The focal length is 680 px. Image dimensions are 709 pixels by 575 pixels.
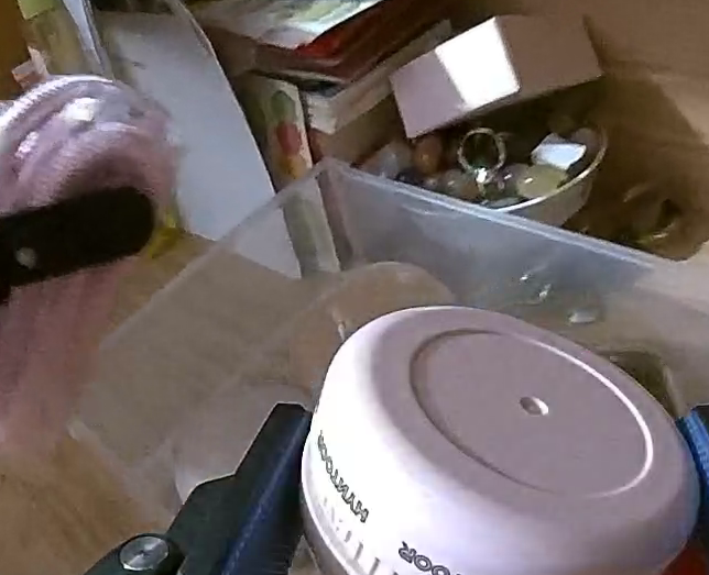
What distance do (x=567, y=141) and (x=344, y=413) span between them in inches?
9.32

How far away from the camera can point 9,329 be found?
0.494 ft

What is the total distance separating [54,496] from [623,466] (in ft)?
0.982

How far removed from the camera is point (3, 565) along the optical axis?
0.920 feet

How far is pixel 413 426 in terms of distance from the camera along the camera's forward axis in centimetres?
9.0

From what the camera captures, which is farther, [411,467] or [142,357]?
[142,357]

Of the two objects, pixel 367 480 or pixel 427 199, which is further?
pixel 427 199

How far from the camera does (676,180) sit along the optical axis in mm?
317

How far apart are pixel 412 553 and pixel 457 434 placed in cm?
1.9

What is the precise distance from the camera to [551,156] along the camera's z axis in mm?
290

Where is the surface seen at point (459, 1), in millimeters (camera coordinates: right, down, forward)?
(52, -154, 339)

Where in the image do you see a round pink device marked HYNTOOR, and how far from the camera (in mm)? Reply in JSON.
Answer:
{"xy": [493, 464], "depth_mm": 87}

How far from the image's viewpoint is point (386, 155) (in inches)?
12.82

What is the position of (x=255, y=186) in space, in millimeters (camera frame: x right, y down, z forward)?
(-52, -52, 350)

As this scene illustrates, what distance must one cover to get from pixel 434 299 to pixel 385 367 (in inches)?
5.33

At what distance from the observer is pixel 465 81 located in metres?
0.282

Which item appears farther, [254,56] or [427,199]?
[254,56]

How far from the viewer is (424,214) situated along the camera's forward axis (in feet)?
0.889

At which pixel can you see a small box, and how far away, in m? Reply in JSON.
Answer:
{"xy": [493, 70], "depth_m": 0.269}
